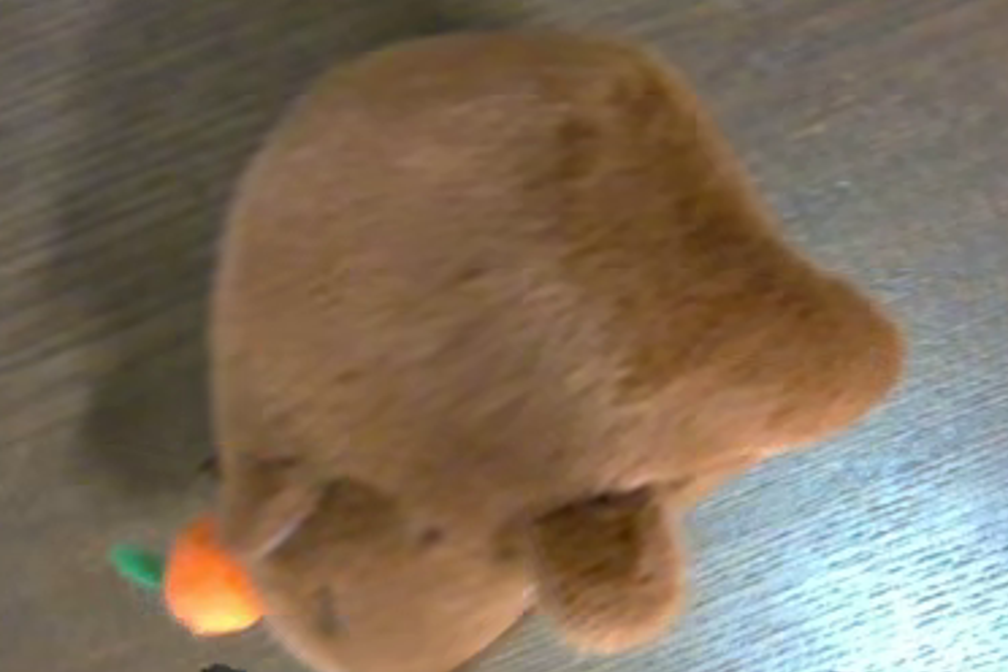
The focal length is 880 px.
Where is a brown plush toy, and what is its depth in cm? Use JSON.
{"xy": [532, 337], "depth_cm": 11.7}
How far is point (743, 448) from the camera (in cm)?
12.0
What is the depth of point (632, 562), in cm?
12.0
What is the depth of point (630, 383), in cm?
11.4
